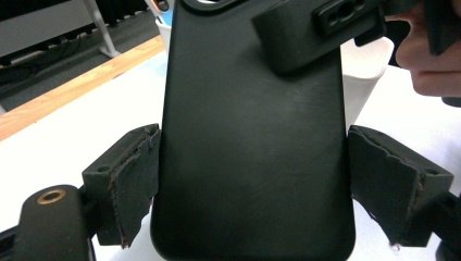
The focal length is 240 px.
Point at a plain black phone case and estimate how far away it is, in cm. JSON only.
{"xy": [253, 202], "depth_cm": 8.2}
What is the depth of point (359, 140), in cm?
8.3
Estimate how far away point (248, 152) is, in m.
0.085
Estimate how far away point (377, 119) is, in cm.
30.4
